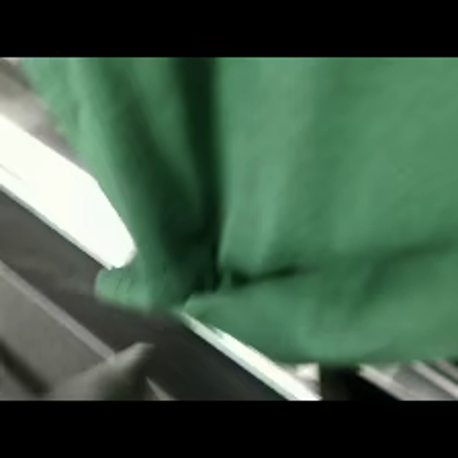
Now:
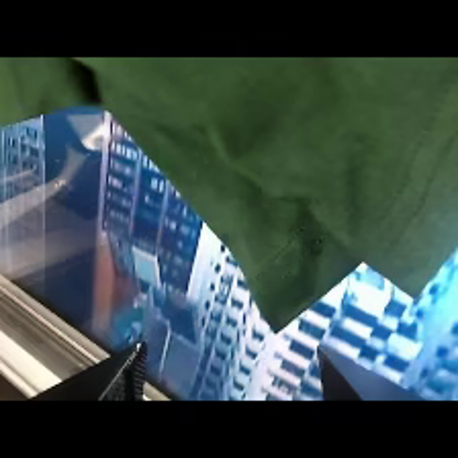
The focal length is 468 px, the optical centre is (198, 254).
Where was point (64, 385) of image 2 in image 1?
on the gripper
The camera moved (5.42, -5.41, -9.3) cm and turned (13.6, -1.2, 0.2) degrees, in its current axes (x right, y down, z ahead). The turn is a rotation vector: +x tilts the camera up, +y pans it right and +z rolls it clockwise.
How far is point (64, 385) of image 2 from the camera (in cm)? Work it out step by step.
In image 1: it moves with the camera, so can't triangulate
Depth: about 14.5 cm
